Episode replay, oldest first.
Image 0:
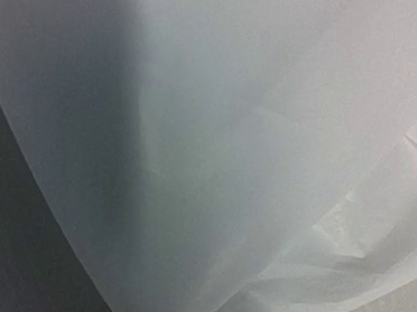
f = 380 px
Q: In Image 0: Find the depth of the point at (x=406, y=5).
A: 0.134 metres
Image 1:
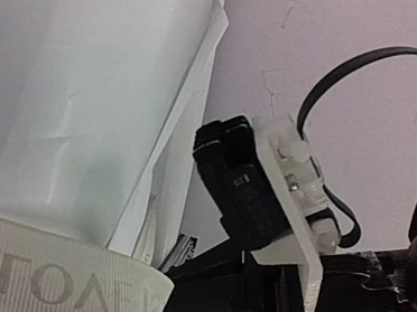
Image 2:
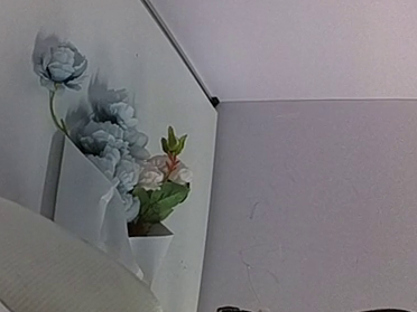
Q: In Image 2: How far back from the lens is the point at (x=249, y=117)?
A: 1.045 metres
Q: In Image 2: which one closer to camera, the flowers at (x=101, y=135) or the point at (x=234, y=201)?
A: The flowers at (x=101, y=135)
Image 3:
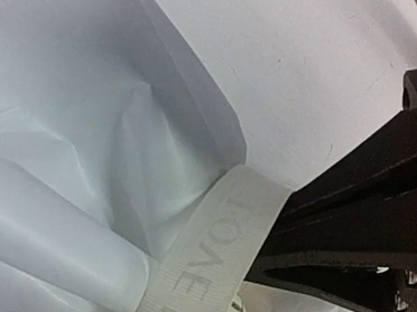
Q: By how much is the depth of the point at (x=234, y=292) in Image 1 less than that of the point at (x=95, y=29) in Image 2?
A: 0.285 metres
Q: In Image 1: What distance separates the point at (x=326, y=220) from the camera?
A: 0.167 metres
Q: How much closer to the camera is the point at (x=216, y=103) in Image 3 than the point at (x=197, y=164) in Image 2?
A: 0.735 metres
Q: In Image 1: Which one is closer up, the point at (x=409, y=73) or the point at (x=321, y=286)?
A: The point at (x=321, y=286)
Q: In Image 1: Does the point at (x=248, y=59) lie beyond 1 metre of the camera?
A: No
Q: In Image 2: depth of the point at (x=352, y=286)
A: 0.841 metres
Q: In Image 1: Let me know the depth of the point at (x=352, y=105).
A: 0.643 metres
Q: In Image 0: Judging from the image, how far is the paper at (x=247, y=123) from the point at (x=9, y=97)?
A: 0.068 metres
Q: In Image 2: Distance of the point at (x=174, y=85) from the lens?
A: 0.731 metres
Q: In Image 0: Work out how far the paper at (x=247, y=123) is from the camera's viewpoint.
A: 0.114 metres
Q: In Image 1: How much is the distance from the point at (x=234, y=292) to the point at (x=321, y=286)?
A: 0.044 metres
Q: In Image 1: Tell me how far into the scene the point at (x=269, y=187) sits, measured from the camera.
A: 0.150 metres
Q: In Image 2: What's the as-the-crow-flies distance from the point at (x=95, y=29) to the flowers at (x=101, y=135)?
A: 0.160 metres
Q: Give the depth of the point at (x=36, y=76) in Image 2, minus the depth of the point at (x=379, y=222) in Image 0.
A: 0.242 metres
